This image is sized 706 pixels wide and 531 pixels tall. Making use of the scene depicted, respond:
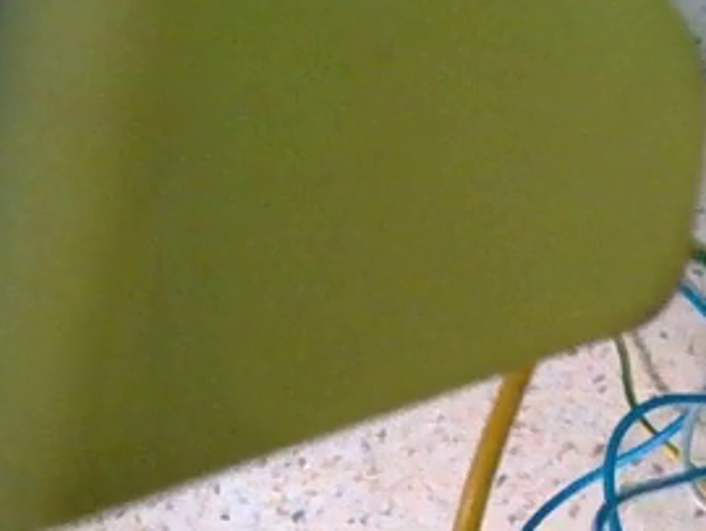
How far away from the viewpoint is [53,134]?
0.029 metres

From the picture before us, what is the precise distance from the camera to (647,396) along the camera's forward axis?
20.4cm

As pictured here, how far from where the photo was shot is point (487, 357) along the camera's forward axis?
0.039 meters

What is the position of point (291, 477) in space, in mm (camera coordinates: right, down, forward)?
(-15, 52, 259)

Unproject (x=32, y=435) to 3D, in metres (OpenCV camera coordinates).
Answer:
(-0.009, 0.005, 0.029)

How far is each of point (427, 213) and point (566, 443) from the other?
0.607 feet

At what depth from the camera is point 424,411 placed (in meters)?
0.239

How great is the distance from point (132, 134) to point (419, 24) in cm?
1.1

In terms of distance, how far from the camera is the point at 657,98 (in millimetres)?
45

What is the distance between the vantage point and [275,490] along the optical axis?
10.29 inches

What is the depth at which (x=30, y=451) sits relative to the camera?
3.0 cm

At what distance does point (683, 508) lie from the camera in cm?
19.1
